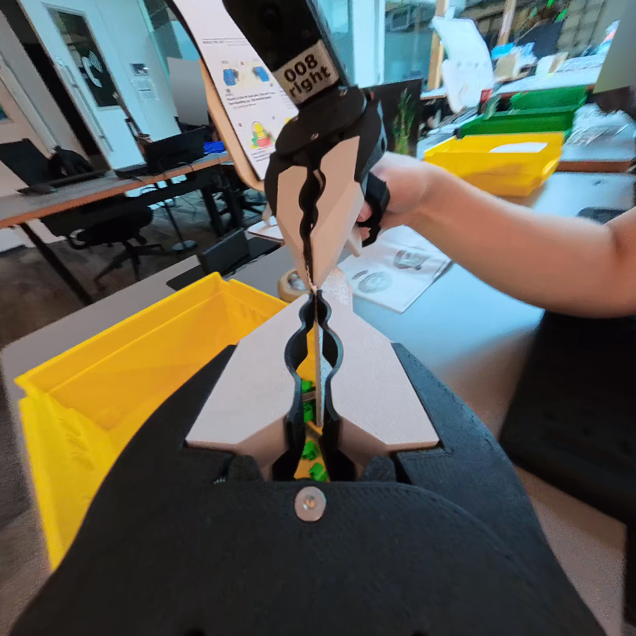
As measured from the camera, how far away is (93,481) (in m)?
0.203

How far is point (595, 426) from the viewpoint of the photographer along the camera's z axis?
0.729 ft

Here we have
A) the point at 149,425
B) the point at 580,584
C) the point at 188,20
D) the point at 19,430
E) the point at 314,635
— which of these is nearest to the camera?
the point at 314,635

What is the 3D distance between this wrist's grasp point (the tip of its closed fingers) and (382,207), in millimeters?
84

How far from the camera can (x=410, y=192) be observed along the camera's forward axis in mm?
228

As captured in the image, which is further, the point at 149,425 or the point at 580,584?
the point at 580,584

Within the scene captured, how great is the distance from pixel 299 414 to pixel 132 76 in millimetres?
5149

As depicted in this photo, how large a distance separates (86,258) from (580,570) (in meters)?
3.666

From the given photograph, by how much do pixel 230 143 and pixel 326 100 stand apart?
1.290 feet

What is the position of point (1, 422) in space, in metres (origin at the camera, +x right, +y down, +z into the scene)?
(-1.464, 0.483, 1.234)

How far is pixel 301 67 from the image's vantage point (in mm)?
182

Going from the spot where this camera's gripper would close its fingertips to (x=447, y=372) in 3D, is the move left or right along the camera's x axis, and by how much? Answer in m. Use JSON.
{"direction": "right", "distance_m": 0.149}

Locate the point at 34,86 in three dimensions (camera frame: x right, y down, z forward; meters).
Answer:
(-3.075, -2.504, 2.892)

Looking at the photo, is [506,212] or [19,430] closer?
[506,212]

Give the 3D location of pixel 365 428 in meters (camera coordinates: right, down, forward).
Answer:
(0.012, 0.028, 0.068)

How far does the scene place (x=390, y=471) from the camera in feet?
0.191

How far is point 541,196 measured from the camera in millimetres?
650

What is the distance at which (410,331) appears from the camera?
1.192ft

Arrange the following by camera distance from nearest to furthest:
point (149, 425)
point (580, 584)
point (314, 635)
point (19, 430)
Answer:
point (314, 635) → point (149, 425) → point (580, 584) → point (19, 430)

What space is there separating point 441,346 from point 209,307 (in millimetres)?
301

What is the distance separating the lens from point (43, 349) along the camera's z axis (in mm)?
439

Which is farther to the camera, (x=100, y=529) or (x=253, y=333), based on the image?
(x=253, y=333)

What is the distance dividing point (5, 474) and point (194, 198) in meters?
3.994

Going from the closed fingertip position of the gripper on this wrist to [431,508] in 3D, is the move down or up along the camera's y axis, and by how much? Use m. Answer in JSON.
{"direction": "down", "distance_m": 0.050}

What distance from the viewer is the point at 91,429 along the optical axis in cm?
27.2

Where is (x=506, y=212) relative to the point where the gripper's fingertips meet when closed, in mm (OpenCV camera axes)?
(186, -90, 110)

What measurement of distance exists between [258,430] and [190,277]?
1.893 feet
